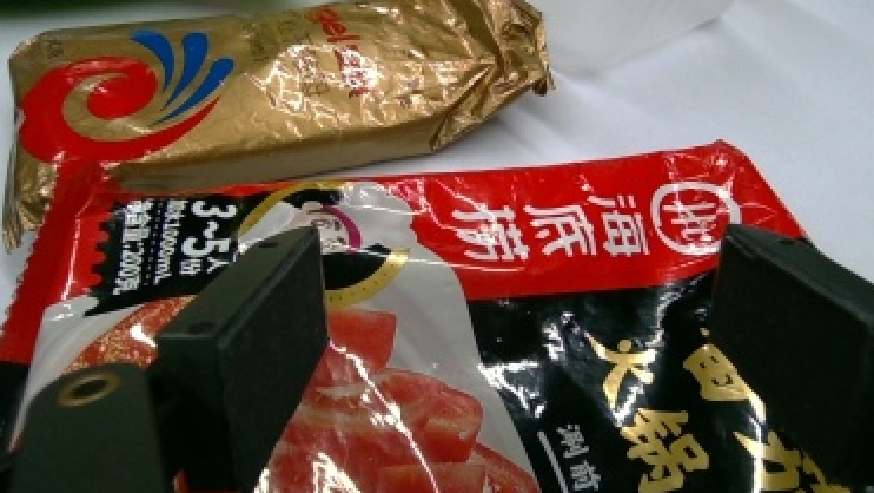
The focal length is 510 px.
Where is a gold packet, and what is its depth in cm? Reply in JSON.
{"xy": [210, 102], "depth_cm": 15.4}
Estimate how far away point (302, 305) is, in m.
0.080
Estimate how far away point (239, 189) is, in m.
0.131
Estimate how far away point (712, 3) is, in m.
0.253
